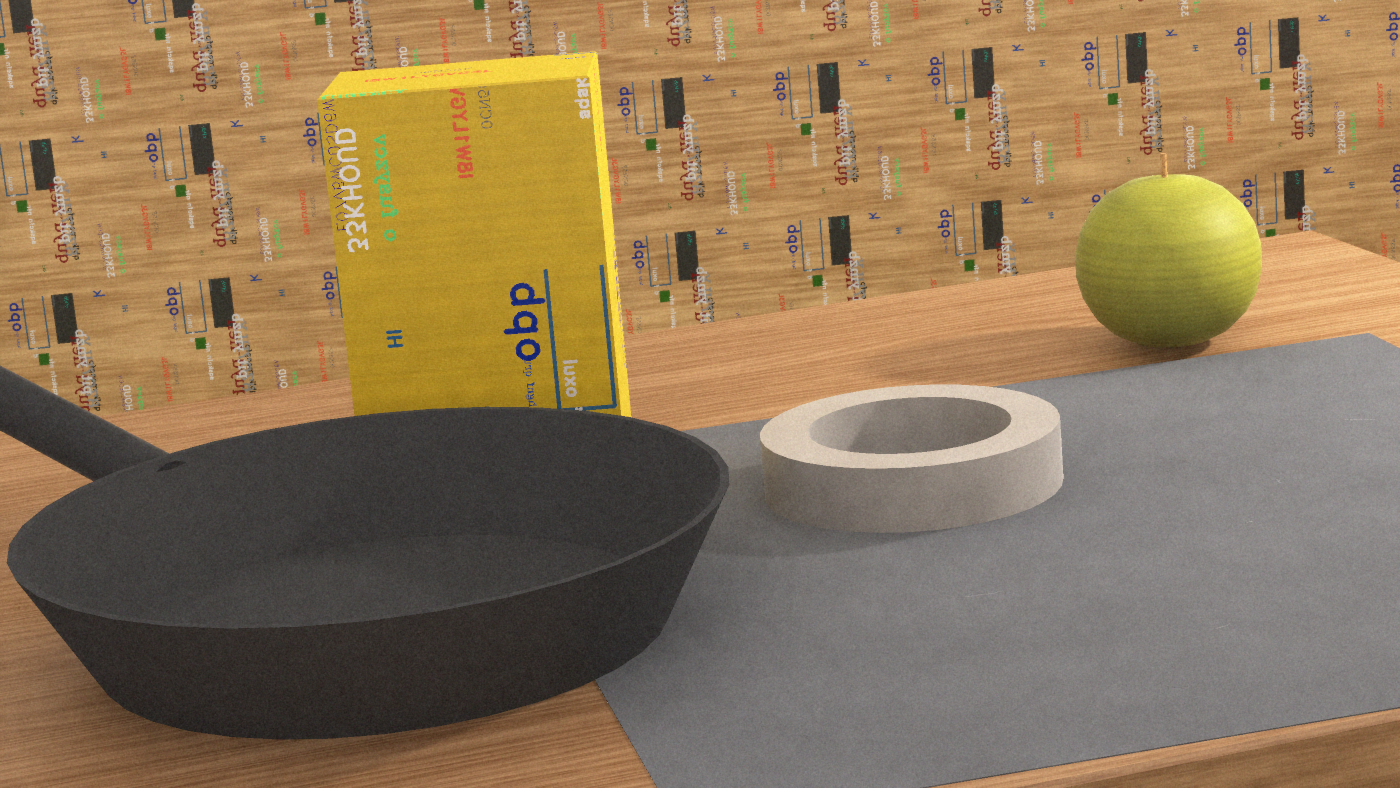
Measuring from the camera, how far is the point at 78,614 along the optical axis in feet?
3.035

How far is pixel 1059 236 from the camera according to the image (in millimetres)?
4314

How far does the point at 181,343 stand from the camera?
424.6 cm

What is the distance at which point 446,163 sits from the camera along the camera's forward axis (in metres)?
1.120

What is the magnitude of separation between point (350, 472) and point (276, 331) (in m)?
3.177

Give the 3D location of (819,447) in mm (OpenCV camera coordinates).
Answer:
(44, 20, 1104)

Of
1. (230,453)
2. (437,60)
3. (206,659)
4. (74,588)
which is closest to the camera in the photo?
(206,659)

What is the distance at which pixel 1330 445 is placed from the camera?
1.135 meters

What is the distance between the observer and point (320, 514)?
1106mm

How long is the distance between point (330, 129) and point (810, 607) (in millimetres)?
266

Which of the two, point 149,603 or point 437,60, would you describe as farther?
point 437,60

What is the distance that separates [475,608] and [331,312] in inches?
133.41

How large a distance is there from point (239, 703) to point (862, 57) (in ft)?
11.064

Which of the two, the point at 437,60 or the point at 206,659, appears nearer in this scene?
the point at 206,659

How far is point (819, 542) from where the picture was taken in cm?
107.4

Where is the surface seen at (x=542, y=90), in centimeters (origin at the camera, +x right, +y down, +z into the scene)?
(-5.8, -11.2, 111.2)

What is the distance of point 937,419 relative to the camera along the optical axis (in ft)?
3.806
